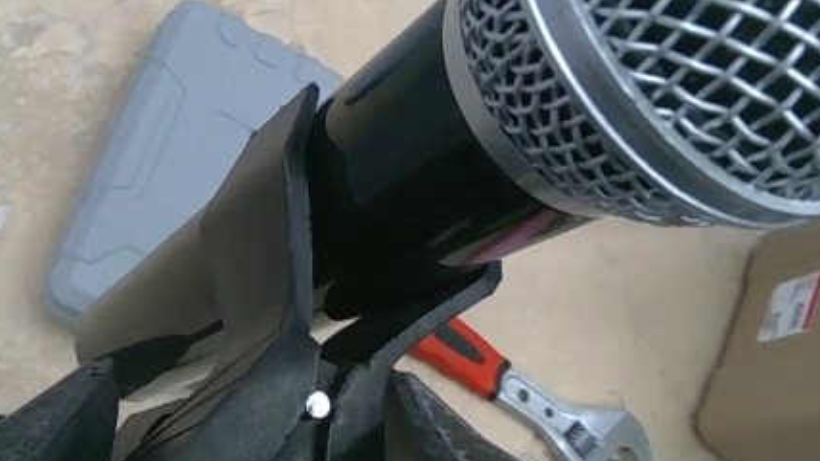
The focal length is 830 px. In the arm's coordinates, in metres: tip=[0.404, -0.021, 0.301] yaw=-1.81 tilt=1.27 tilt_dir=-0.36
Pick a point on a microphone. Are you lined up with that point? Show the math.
Microphone: at (740, 4)
Spot straight below the gripper: (250, 384)
Gap right in the image ≈ 0.028 m
Gap up in the image ≈ 0.025 m
Image right, in the arm's axes = (cos(yaw), sin(yaw)) = (cos(-1.81), sin(-1.81)) = (-0.237, -0.972)
Image up, in the arm's axes = (-sin(yaw), cos(yaw)) = (0.972, -0.237)
Move = gap right × image right + gap up × image up = 0.028 × (-0.237, -0.972) + 0.025 × (0.972, -0.237) = (0.018, -0.033) m
New position = tip + move = (0.404, -0.021) + (0.018, -0.033) = (0.422, -0.054) m
Distance to move = √(0.018² + (-0.033)²) = 0.038 m
Lined up (within 0.02 m)? 0.038 ≥ 0.02, so no
